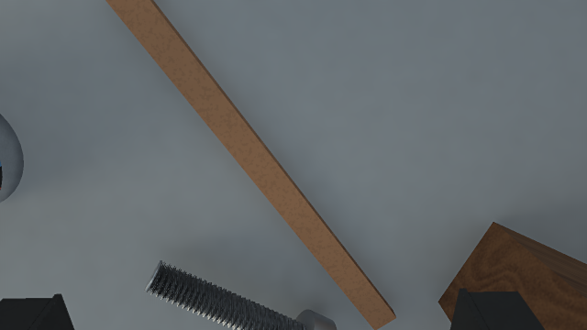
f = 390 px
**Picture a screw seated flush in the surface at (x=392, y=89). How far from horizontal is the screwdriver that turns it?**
90°

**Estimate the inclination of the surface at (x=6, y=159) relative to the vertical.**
0°

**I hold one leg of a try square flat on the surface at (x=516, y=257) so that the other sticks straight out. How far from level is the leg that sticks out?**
0°

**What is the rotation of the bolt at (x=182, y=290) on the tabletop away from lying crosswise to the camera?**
31°

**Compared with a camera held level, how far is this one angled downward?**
71°

